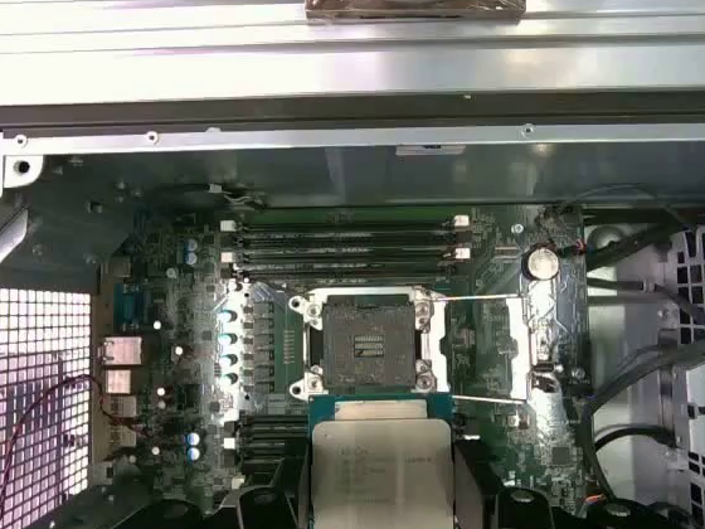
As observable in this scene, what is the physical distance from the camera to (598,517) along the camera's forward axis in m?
0.104

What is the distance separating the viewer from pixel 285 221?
333mm

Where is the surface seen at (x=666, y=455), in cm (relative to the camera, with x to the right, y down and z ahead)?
(20.9, 12.7, 32.7)

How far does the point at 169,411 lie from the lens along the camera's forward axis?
32.2cm

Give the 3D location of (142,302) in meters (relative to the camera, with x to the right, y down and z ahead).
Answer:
(-0.139, 0.025, 0.329)

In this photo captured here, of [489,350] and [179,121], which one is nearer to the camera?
[179,121]

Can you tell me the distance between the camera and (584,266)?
32.7 centimetres

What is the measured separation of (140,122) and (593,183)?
0.779ft

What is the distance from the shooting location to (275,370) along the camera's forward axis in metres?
0.324

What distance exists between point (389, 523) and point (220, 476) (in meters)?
0.201

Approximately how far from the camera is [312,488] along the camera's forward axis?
155mm

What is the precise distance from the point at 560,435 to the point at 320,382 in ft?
0.518

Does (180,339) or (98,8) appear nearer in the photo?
(180,339)

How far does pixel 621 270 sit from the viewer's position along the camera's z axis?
0.342 metres

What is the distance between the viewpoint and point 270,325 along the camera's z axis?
325 mm

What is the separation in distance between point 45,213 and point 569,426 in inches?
12.47

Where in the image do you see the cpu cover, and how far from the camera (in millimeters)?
[491, 349], 323 millimeters

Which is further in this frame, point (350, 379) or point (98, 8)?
point (98, 8)
